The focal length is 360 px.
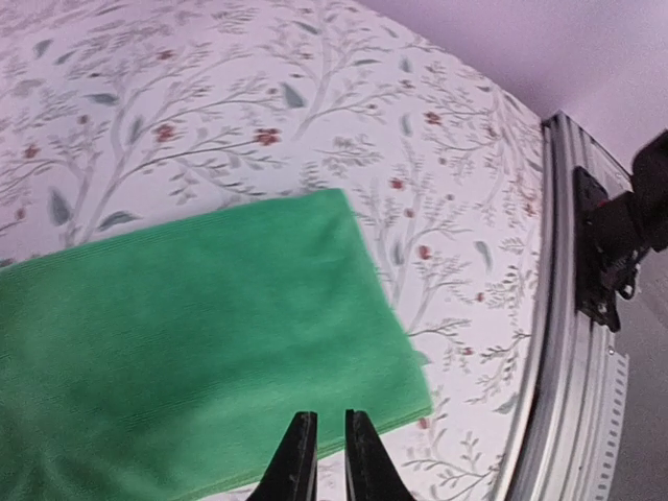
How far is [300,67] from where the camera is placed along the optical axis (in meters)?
0.29

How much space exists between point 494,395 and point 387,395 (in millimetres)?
96

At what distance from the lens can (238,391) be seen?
0.17 meters

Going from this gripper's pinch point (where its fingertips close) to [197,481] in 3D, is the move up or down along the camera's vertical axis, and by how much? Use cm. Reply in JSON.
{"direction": "down", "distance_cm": 6.7}

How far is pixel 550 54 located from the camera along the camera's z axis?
0.38 m

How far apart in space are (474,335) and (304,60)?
27.4cm

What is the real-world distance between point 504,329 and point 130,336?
0.836ft

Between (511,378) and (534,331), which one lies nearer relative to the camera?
(511,378)

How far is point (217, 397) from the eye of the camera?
0.537 ft

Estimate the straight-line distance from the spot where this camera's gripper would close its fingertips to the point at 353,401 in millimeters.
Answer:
97

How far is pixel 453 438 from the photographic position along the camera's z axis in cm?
20.4

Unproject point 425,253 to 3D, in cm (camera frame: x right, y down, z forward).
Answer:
(6.8, 0.5, 25.2)

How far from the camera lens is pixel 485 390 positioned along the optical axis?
224mm

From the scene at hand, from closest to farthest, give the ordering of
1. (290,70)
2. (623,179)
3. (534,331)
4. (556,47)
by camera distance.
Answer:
(534,331) < (290,70) < (556,47) < (623,179)

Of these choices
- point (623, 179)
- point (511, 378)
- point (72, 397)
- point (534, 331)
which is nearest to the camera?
point (72, 397)

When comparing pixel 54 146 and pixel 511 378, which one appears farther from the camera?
pixel 511 378

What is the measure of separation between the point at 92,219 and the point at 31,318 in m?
0.07

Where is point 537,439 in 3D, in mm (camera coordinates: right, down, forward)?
(169, 159, 228)

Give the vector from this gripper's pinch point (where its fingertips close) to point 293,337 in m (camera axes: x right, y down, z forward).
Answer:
(-0.020, -0.002, 0.094)

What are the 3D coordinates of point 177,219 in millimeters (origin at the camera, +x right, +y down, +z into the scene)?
(-95, -16, 207)

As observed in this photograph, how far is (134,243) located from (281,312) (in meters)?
0.09

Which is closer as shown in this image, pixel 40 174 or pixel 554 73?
pixel 40 174

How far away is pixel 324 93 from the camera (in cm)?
28.4

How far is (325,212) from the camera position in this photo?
22.6 centimetres

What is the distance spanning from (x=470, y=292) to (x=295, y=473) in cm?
21.9

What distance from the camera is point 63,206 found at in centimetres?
18.5

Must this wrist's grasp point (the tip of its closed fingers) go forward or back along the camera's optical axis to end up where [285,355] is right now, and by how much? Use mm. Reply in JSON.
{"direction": "forward", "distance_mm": 89}
